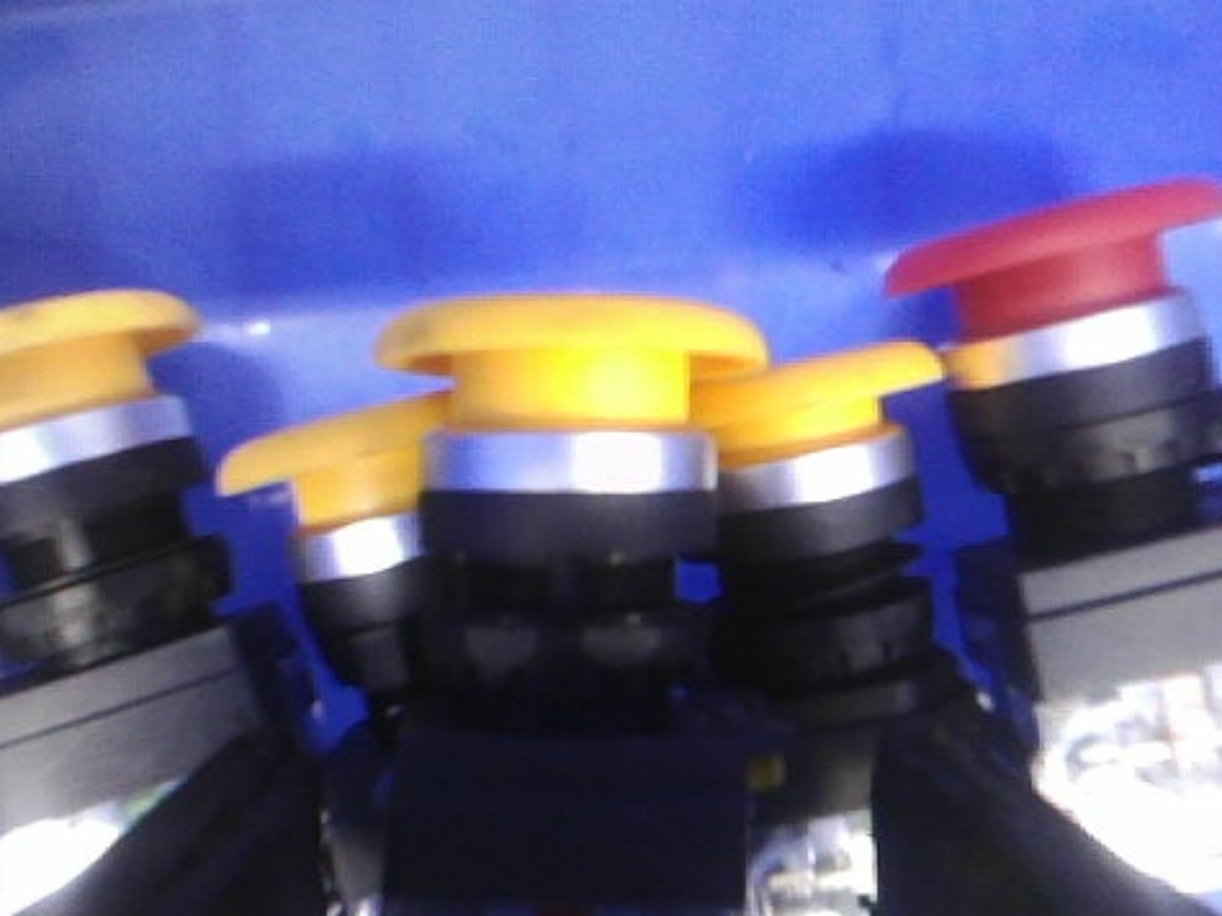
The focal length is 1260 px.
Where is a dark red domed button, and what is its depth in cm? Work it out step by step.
Pixel: (1068, 261)
Edge pixels: (1050, 207), (1077, 314)
Apparent span = sqrt((1077 - 1050)^2 + (314 - 207)^2) = 110 px
True span ≈ 1.2 cm
Depth = focal length * true span / apparent span = 1260 * 1.2 / 110 = 13.7 cm
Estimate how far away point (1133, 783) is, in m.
0.143
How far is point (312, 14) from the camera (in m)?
0.170
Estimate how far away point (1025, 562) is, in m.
0.146
